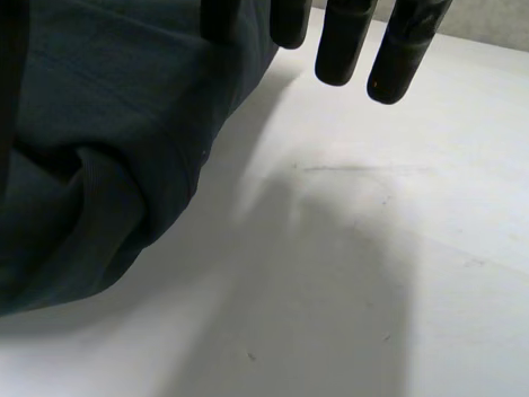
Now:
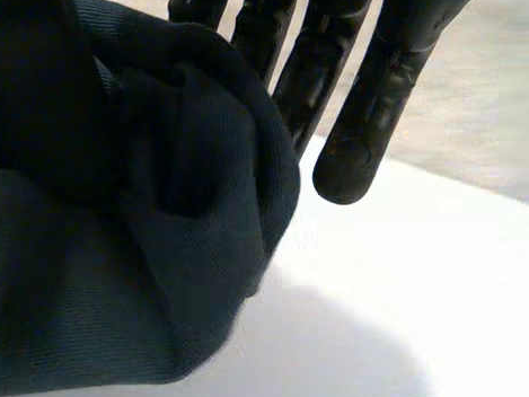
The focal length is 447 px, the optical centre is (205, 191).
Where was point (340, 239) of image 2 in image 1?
[469, 87]
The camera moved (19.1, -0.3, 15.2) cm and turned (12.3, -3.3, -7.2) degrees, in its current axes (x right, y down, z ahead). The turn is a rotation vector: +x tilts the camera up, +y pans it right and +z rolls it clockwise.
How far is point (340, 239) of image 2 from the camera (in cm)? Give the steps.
Same point in image 1: (469, 87)
Lens distortion: small
Corrected for the turn = (469, 87) rotated by (-12.3, 3.3, 7.2) degrees = (505, 218)
Disparity in x = 505 - 340 = 165 px
Pixels from centre = 505 - 205 = 300 px
Depth = (focal length · move right - pixels from centre · move ahead) / disparity = (447 · 19.1 - 300 · 15.2) / 165 = (8537.7 - 4560) / 165 = 3977.7 / 165 = 24.1 cm
